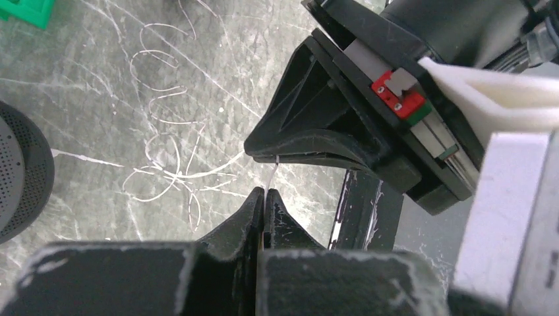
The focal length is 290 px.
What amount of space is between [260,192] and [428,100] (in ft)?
0.257

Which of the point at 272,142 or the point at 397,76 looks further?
the point at 272,142

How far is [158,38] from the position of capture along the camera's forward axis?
0.407 metres

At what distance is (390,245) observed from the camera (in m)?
0.494

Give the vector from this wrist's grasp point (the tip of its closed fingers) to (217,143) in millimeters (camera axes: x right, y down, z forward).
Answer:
(-85, -42, 277)

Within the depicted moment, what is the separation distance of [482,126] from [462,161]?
0.081 ft

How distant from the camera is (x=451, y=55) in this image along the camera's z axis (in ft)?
0.319

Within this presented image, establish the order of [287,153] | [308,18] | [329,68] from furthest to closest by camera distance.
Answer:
[308,18] > [287,153] > [329,68]

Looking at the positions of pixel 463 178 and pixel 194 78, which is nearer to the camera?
pixel 463 178

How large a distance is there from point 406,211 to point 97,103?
51.8cm

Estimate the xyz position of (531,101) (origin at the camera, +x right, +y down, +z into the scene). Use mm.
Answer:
(55, -13, 62)

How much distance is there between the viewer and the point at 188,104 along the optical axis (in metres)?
0.416

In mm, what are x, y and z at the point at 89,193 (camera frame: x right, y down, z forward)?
(-256, 46, 382)

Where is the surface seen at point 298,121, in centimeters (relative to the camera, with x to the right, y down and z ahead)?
(1.1, -2.1, 15.4)

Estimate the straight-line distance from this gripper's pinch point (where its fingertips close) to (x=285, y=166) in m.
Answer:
0.304

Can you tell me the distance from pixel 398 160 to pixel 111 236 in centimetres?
41.2

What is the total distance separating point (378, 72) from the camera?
0.312 ft

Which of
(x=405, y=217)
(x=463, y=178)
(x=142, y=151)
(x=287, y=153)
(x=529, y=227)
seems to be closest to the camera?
(x=529, y=227)

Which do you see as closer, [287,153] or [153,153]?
[287,153]

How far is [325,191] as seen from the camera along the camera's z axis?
0.469 metres

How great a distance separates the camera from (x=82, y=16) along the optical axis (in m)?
0.383

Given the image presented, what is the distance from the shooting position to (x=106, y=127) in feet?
1.274

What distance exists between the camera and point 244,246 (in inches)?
3.02

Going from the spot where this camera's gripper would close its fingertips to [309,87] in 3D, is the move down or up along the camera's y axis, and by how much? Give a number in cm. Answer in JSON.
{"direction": "up", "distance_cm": 5.5}

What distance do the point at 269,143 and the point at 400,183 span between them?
0.085 metres

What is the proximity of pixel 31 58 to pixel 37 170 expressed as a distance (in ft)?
0.477

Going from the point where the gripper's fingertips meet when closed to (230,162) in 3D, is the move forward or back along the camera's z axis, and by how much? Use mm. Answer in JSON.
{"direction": "forward", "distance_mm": 282}
